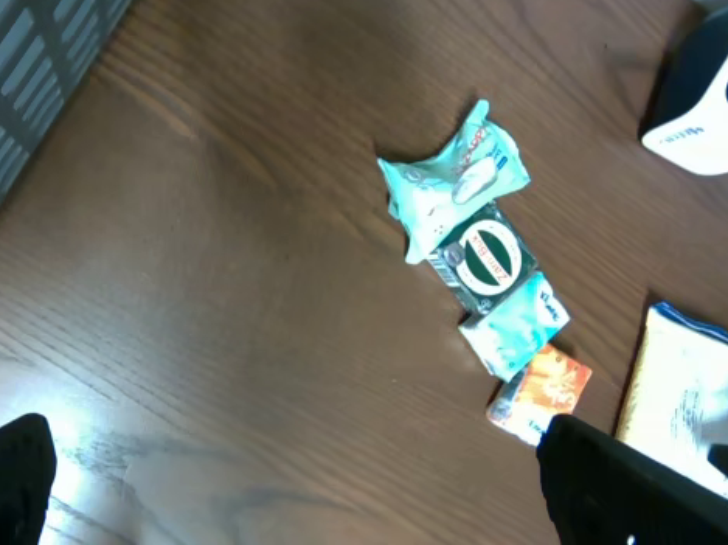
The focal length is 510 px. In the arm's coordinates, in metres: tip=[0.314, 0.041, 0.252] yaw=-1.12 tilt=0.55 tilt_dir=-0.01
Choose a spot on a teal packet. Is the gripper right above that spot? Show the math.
Teal packet: pixel (441, 187)
Going straight down, the gripper lands at: (190, 326)
Gap right in the picture ≈ 0.170 m
Gap up in the picture ≈ 0.100 m
Picture right, in the arm's axes = (cos(yaw), sin(yaw)) = (cos(-1.12), sin(-1.12)) = (0.436, -0.900)
Picture up, in the arm's axes = (-sin(yaw), cos(yaw)) = (0.900, 0.436)
Move = gap right · picture right + gap up · picture up = 0.170 · (0.436, -0.900) + 0.100 · (0.900, 0.436) = (0.164, -0.109) m
Target = tip + move = (0.314, 0.041) + (0.164, -0.109) = (0.478, -0.068) m
Length of the move = √(0.164² + (-0.109)²) = 0.197 m
Lined up (within 0.02 m)? 0.197 ≥ 0.02, so no
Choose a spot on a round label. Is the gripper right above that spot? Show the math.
Round label: pixel (491, 267)
Going straight down, the gripper lands at: (190, 326)
Gap right in the picture ≈ 0.218 m
Gap up in the picture ≈ 0.044 m
Picture right, in the arm's axes = (cos(yaw), sin(yaw)) = (cos(-1.12), sin(-1.12)) = (0.436, -0.900)
Picture up, in the arm's axes = (-sin(yaw), cos(yaw)) = (0.900, 0.436)
Move = gap right · picture right + gap up · picture up = 0.218 · (0.436, -0.900) + 0.044 · (0.900, 0.436) = (0.135, -0.177) m
Target = tip + move = (0.314, 0.041) + (0.135, -0.177) = (0.449, -0.136) m
Length of the move = √(0.135² + (-0.177)²) = 0.223 m
Lined up (within 0.02 m)? 0.223 ≥ 0.02, so no
